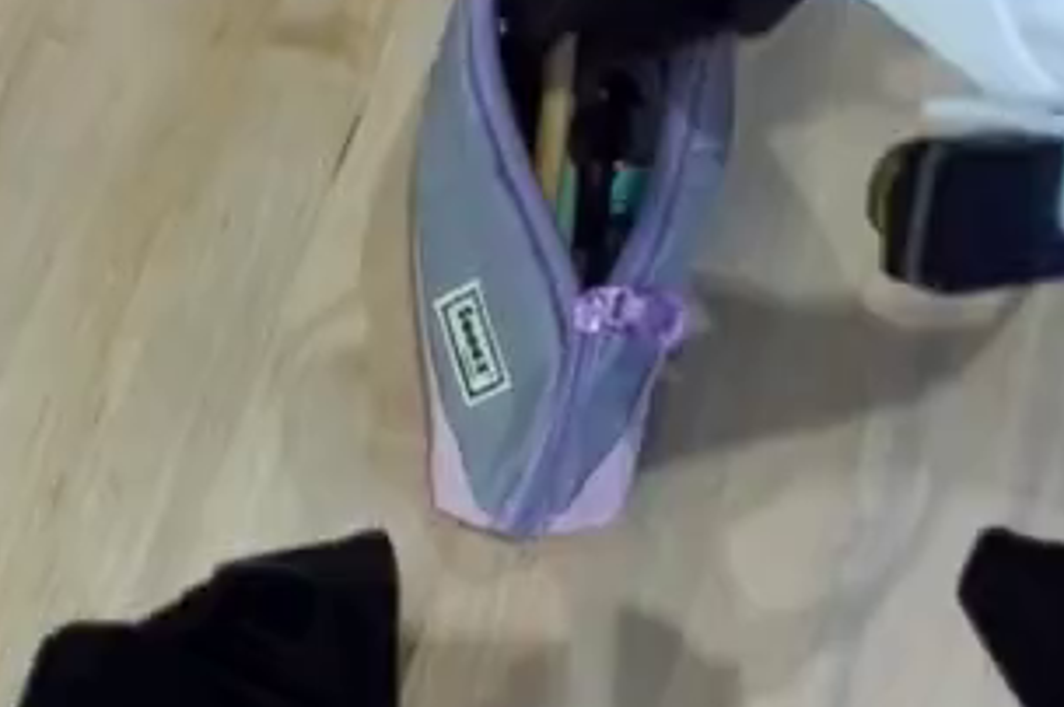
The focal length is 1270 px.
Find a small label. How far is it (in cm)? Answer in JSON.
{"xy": [477, 355], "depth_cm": 43.4}
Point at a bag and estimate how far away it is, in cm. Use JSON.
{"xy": [547, 348], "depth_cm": 40.8}
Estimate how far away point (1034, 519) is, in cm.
48.6
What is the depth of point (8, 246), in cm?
50.0
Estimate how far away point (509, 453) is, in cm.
42.9
